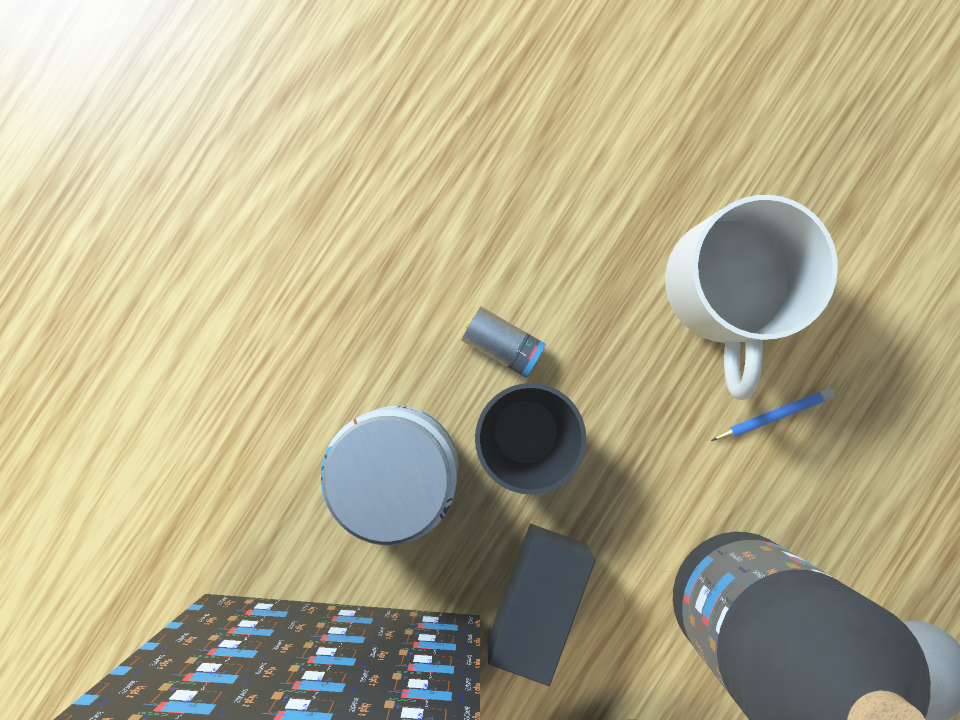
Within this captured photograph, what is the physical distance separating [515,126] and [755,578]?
1.113ft

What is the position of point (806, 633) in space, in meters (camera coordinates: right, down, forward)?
(0.153, 0.128, 0.579)

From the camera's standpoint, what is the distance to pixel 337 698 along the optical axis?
0.599m

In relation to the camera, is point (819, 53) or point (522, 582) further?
point (819, 53)

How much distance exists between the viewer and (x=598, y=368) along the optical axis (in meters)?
0.828

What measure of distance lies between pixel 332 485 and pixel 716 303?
285 millimetres

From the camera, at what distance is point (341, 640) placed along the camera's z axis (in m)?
0.722

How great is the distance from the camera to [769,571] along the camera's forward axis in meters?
0.680

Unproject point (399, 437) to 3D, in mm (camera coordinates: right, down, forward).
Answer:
(-47, 45, 727)

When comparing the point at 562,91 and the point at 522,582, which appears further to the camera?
the point at 562,91

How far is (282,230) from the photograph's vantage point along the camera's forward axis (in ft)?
2.719

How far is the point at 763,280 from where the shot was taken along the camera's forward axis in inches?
32.47

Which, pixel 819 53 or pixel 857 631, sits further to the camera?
pixel 819 53

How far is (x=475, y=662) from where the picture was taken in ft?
2.277

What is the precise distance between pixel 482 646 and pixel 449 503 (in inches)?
5.30

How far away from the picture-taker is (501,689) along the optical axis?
0.827m

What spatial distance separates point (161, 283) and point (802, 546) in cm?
46.3

